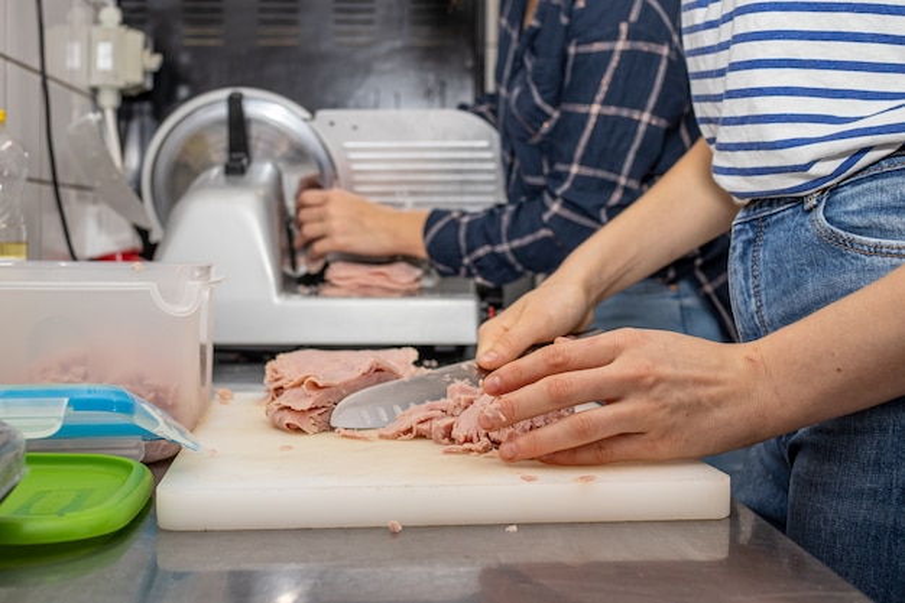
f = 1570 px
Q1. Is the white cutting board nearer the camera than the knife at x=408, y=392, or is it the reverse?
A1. The white cutting board.

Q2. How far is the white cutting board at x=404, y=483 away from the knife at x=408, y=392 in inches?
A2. 9.0 inches.

